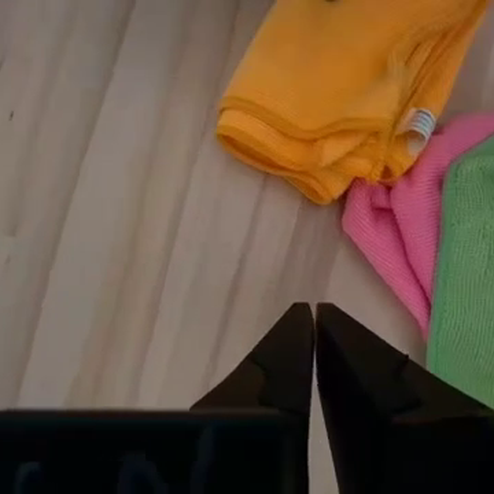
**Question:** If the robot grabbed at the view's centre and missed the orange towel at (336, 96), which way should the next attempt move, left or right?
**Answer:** Right.

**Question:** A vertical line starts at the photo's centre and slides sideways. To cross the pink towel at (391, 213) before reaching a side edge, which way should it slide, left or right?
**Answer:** Right.

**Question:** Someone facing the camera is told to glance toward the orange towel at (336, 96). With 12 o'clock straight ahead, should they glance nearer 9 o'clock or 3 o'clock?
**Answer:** 9 o'clock.

